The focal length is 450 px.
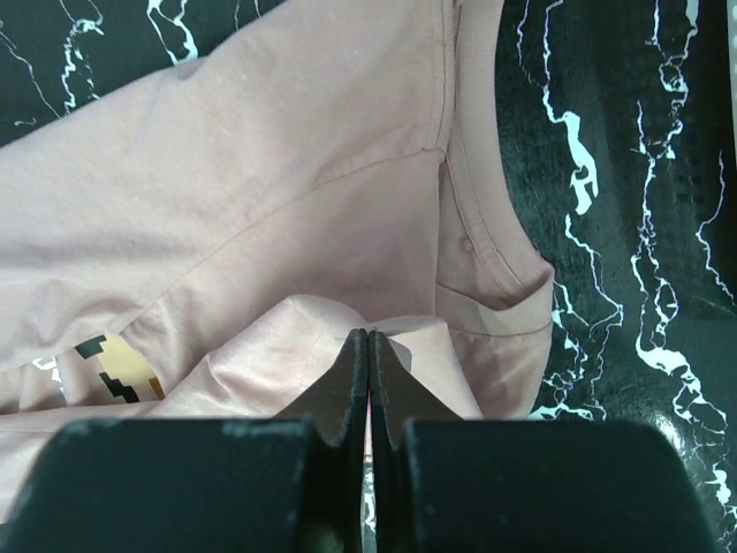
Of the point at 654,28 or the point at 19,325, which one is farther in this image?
the point at 19,325

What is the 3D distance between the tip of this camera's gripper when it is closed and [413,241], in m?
0.111

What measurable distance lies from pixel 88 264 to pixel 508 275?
0.247 meters

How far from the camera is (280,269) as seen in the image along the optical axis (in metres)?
0.259

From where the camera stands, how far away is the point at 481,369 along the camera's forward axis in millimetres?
266

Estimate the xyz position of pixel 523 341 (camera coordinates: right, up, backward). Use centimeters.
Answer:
(8.5, -3.4, -25.5)

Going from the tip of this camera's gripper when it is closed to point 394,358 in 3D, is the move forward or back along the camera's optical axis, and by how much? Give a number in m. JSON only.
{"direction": "back", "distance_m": 0.032}

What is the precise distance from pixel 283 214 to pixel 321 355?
0.080 meters

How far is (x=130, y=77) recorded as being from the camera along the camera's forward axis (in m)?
0.236

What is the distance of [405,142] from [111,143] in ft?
0.532

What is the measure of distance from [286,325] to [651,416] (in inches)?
9.04

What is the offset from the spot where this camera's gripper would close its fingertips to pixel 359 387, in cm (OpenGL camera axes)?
(-0.1, -0.4, 5.2)

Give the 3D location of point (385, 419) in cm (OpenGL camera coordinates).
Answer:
(0.2, -2.4, -7.9)

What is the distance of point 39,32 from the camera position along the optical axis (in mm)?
231

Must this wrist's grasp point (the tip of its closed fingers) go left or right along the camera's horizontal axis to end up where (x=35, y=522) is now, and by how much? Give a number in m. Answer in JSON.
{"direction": "left", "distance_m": 0.021}

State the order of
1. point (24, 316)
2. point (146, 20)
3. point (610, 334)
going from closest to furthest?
point (146, 20), point (610, 334), point (24, 316)

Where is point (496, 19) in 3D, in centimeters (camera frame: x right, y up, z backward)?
(5.8, 12.2, -20.8)

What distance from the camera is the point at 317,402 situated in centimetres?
8.8

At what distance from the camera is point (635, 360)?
0.866ft

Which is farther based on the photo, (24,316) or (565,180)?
(24,316)

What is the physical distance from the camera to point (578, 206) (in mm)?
236

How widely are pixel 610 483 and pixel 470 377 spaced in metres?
0.244

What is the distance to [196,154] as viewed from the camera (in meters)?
0.244

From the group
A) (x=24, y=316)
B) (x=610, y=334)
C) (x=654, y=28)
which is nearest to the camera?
(x=654, y=28)

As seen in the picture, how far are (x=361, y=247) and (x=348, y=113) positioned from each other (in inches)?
2.80

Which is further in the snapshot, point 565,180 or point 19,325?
point 19,325

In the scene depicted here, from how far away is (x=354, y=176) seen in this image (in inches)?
9.46
